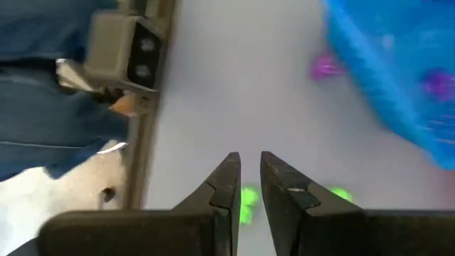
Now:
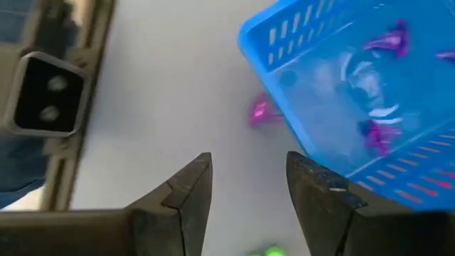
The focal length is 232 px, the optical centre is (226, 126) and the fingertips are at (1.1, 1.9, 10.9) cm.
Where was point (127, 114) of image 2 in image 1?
[198, 74]
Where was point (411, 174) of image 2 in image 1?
out of view
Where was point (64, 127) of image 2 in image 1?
[150, 85]
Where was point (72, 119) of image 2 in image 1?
[153, 79]
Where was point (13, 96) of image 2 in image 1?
[124, 53]
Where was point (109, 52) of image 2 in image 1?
[181, 20]
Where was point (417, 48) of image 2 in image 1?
out of view
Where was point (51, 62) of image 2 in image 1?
[145, 27]
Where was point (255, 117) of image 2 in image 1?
[317, 73]
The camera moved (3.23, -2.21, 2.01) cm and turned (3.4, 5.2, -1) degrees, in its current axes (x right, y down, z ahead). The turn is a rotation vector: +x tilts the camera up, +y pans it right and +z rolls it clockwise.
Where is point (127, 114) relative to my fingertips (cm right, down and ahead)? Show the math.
In image 1: (198, 74)
Lens distortion: small
With the camera's turn undone = (198, 74) rotated by (-3.4, -5.2, 1) degrees = (178, 87)
Disparity in x = 178 - 127 = 51 px
Pixels from centre = 178 - 226 = -48 px
Depth = (focal length * move right - pixels from centre * move ahead) / disparity = (232 * 3.23 - (-48) * 2.01) / 51 = (749.36 - (-96.48)) / 51 = 845.84 / 51 = 16.6 cm
Right of the camera = (x - centre x) * depth / focal length = (127 - 226) * 16.6 / 232 = -7.1 cm
Down from the camera = (y - centre y) * depth / focal length = (114 - 126) * 16.6 / 232 = -0.9 cm
From the fingertips = (right, down, depth) - fingertips = (-7.1, -0.9, 16.6) - (1.1, 1.9, 10.9) = (-8.2, -2.8, 5.7) cm
Between the fingers? no
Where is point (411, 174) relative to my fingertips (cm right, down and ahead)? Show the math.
In image 1: out of view, so can't triangulate
Depth by eye ~ 12.0 cm
Right of the camera = (x - centre x) * depth / focal length = (411 - 226) * 12.0 / 232 = 9.6 cm
Down from the camera = (y - centre y) * depth / focal length = (174 - 126) * 12.0 / 232 = 2.5 cm
From the fingertips = (right, down, depth) - fingertips = (9.6, 2.5, 12.0) - (1.1, 1.9, 10.9) = (8.5, 0.6, 1.1) cm
Between the fingers? no
